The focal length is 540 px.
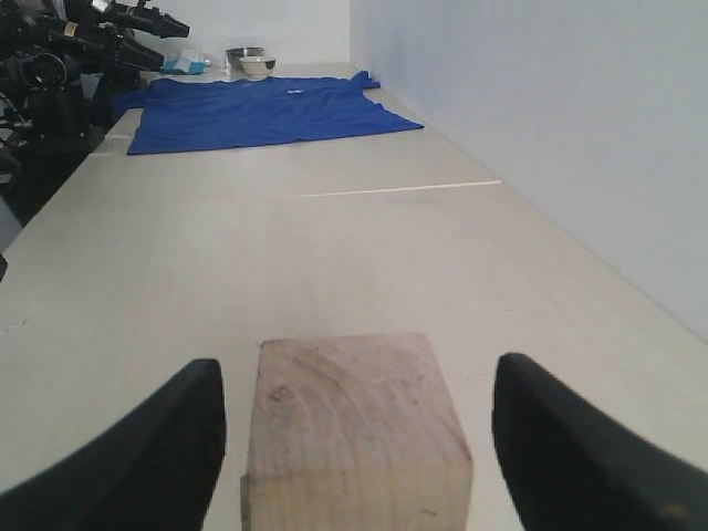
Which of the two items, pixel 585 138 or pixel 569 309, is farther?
pixel 585 138

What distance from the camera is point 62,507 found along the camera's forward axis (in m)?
0.065

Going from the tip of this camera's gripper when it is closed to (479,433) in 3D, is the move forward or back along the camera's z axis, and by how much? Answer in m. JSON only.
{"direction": "forward", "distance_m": 0.286}

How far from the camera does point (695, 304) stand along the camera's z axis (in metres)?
0.513

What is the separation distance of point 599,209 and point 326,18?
5.027 feet

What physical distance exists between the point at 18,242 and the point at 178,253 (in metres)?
0.212

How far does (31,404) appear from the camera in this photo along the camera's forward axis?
43.5 centimetres

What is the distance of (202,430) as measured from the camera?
0.103m

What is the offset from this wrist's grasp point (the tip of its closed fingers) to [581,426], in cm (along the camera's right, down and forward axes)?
(3.4, -0.5, -3.5)

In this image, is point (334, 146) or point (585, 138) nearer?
point (585, 138)

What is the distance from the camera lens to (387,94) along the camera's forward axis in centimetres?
148.6

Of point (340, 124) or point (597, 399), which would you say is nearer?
point (597, 399)

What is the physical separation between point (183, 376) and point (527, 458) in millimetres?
66

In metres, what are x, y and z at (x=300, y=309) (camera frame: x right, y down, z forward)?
(-0.053, 0.067, 0.553)

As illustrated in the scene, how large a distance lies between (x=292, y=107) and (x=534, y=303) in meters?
0.948

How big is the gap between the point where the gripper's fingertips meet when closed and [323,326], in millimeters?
410

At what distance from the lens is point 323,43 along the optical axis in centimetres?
196.9

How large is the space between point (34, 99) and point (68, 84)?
6.9 centimetres

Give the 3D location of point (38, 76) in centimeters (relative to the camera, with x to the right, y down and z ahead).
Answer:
(-57.6, -30.5, 100.9)

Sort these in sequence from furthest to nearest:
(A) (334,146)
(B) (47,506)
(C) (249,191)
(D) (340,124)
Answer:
1. (D) (340,124)
2. (A) (334,146)
3. (C) (249,191)
4. (B) (47,506)

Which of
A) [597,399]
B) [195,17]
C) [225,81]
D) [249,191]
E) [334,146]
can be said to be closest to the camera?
[597,399]

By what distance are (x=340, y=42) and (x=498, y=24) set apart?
122.0 cm

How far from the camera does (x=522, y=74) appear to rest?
30.87 inches

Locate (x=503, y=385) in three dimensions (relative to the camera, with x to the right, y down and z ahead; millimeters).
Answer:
(31, 29, 111)

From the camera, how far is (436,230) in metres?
0.721

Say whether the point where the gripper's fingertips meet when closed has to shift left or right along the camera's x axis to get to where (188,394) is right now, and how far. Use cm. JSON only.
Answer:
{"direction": "left", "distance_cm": 3.1}

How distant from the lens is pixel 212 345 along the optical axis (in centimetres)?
50.0
